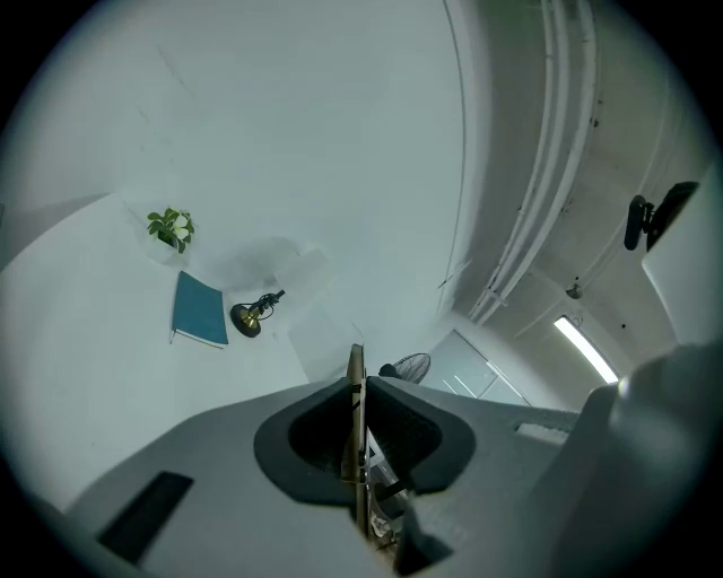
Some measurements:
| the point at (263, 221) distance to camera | 51cm |
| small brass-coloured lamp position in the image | (250, 317) |
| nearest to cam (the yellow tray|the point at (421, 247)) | Not in this picture |
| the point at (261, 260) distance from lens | 58cm |
